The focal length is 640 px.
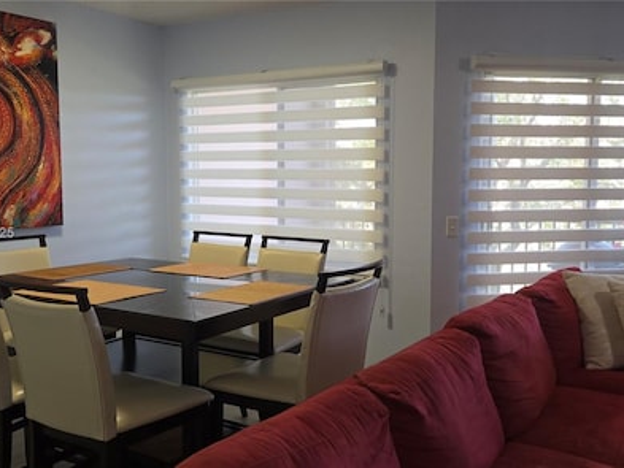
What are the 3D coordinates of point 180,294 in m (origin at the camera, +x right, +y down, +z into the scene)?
(-0.56, 0.26, 2.74)

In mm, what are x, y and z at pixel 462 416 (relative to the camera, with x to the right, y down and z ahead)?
(417, 504, 1755)

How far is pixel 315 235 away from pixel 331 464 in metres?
2.93

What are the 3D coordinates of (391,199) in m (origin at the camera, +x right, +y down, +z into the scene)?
(0.48, -0.21, 3.83)

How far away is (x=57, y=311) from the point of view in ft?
7.00

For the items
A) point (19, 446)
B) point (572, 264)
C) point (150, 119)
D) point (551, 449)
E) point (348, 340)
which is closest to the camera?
point (551, 449)

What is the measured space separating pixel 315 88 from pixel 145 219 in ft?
5.16

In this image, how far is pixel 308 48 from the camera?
409cm

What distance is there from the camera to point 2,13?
11.8 feet

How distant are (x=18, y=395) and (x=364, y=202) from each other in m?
2.20

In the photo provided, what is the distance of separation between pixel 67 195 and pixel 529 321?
291cm

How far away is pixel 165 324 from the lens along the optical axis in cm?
230

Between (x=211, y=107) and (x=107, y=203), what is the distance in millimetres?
991

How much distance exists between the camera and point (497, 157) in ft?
12.1

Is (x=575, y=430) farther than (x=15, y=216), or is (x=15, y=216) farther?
(x=15, y=216)

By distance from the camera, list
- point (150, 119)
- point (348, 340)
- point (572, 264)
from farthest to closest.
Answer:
point (150, 119), point (572, 264), point (348, 340)

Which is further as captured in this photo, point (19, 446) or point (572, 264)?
point (572, 264)

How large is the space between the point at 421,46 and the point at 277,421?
2.86 meters

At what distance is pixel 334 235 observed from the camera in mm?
4077

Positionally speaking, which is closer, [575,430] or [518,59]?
[575,430]

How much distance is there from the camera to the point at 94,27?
4.14m

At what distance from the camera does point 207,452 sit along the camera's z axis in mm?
1181

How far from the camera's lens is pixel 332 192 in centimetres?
405
